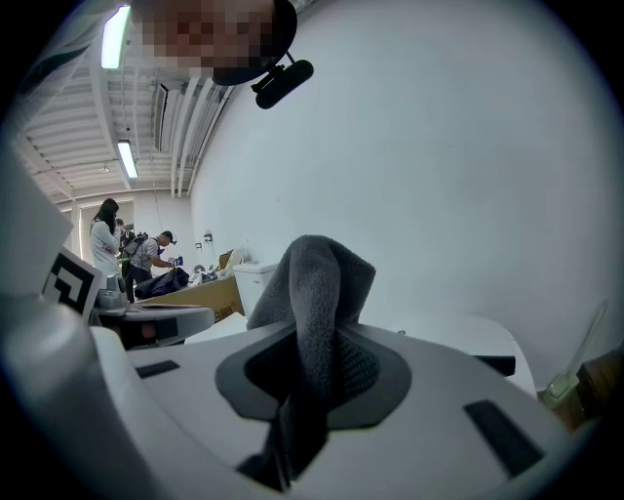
Say the depth of the spot at (x=276, y=133). Answer in centimeters. Format: JSON
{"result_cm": 65.8}
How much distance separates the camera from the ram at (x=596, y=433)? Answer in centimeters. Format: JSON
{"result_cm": null}
Between the spot at (x=414, y=352) and the spot at (x=310, y=146), which is at greater depth? Format: JSON
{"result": "spot at (x=310, y=146)"}
Find any cloth. Give the pixel, then the depth in centimeters. Format: JSON
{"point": [317, 288], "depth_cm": 9.5}
